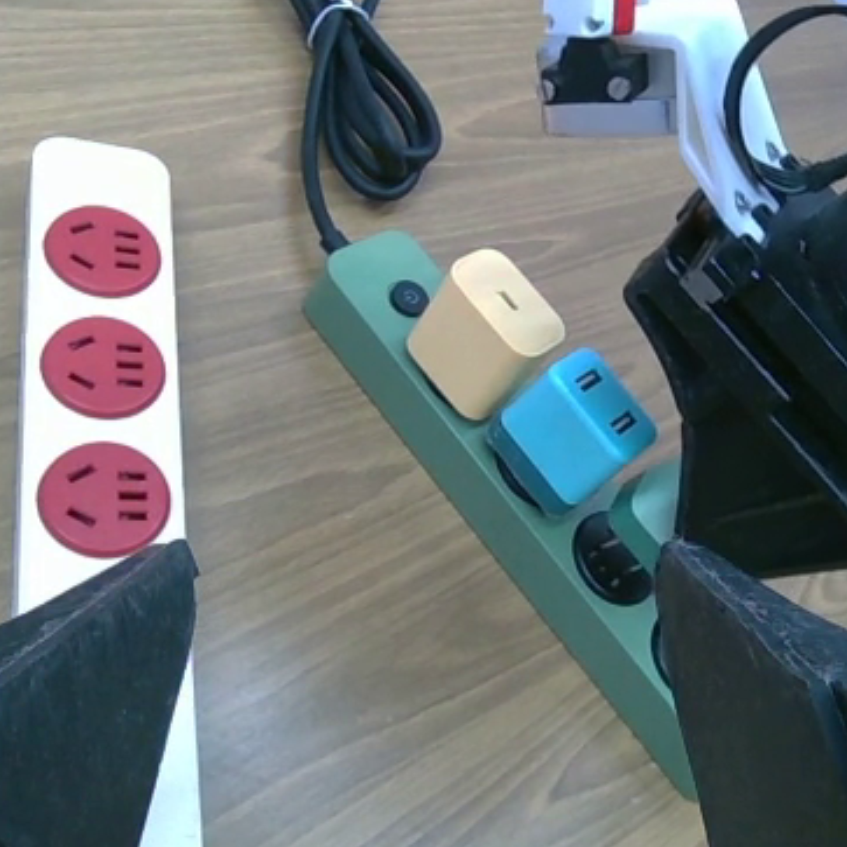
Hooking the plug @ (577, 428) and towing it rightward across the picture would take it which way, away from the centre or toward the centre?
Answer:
Away from the centre
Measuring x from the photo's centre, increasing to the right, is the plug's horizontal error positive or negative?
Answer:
Positive
